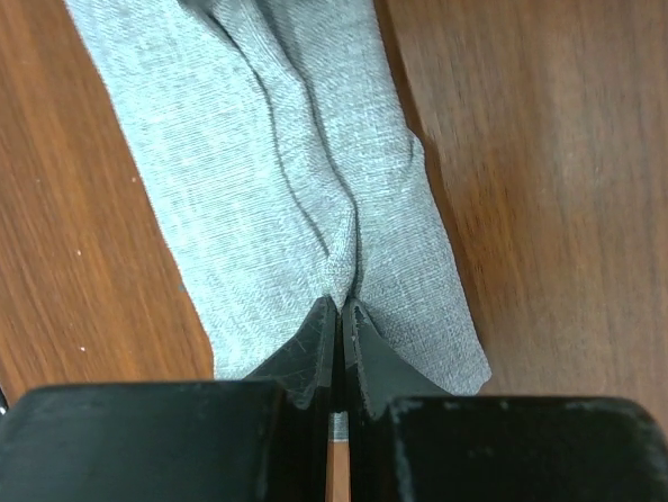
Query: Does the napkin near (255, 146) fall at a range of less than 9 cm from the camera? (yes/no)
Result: no
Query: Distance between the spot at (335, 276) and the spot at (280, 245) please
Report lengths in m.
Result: 0.02 m
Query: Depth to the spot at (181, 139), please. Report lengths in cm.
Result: 15 cm
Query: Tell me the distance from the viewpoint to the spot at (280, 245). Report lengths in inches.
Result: 6 in
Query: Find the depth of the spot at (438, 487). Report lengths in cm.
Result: 3 cm
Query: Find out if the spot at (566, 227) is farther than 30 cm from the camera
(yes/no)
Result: no
